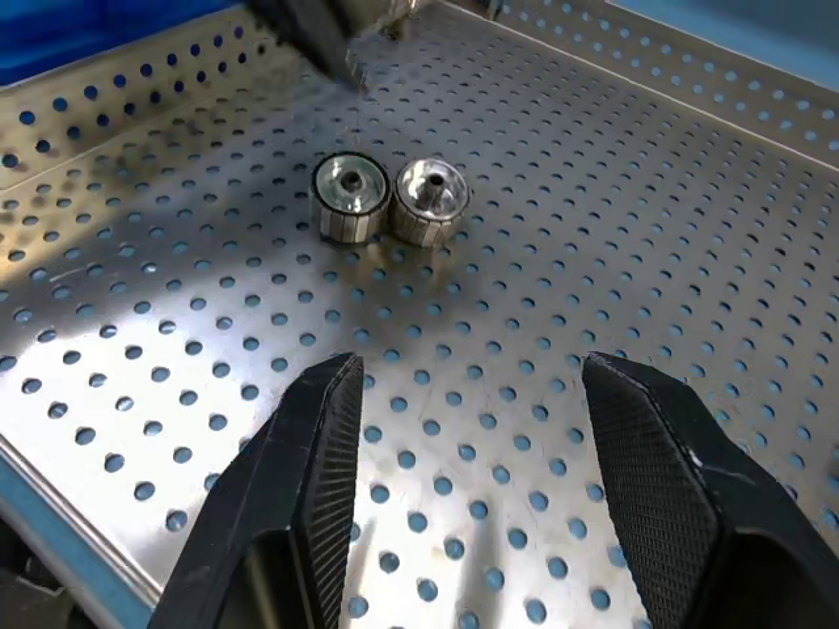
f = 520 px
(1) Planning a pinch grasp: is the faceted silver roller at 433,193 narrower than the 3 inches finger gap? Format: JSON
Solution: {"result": true}
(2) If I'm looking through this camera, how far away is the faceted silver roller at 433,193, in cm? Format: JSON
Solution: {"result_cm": 22.8}
